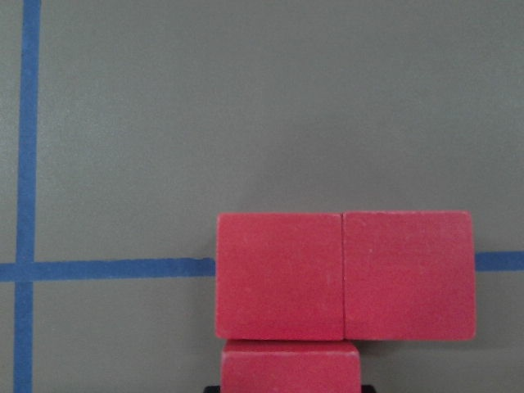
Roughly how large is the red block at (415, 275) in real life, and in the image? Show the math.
Physical span ≈ 5.1 cm
Endpoints: (345, 275), (474, 275)
Span in pixels = 474 - 345 = 129 px
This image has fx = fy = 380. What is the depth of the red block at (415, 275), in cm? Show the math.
Depth = focal length × physical span / span in pixels = 380 × 5.1 / 129 = 15.0 cm
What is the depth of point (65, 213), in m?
0.203
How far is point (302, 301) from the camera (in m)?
0.151
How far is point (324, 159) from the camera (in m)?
0.203
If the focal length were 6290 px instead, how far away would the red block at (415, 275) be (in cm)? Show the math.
Depth = focal length × physical span / span in pixels = 6290 × 5.1 / 129 = 248.7 cm
